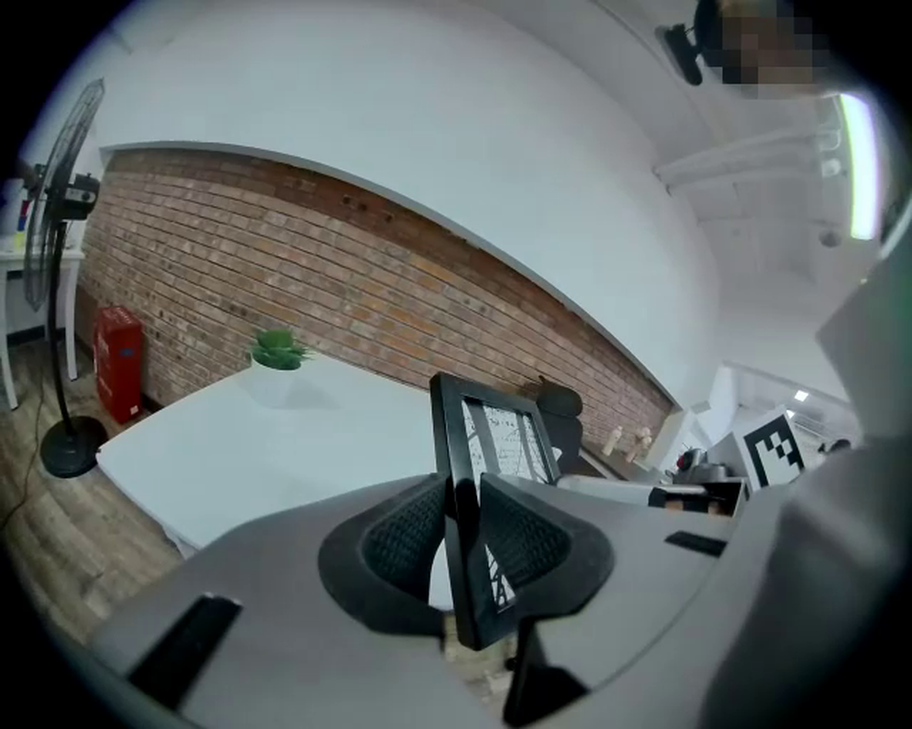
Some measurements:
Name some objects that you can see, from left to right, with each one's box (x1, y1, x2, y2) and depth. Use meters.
- green potted plant: [251, 330, 311, 407]; 0.354 m
- black office chair: [536, 376, 583, 474]; 1.022 m

